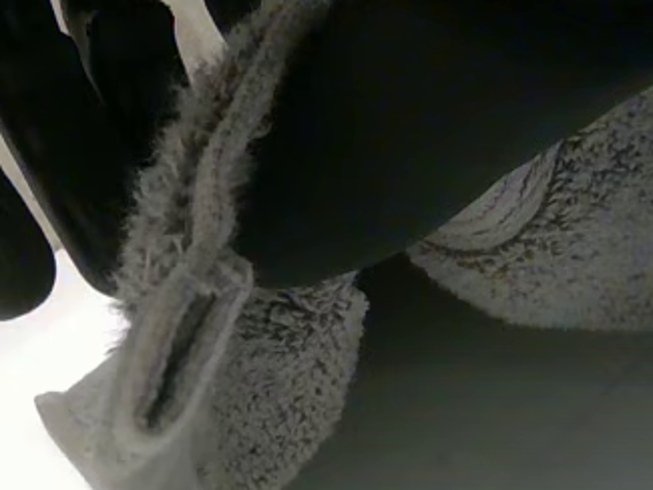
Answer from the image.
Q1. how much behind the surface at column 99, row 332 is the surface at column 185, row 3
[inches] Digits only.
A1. 9.6

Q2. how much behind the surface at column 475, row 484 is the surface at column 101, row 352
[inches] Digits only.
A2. 8.2

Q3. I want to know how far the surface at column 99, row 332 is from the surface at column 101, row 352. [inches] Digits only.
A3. 1.3

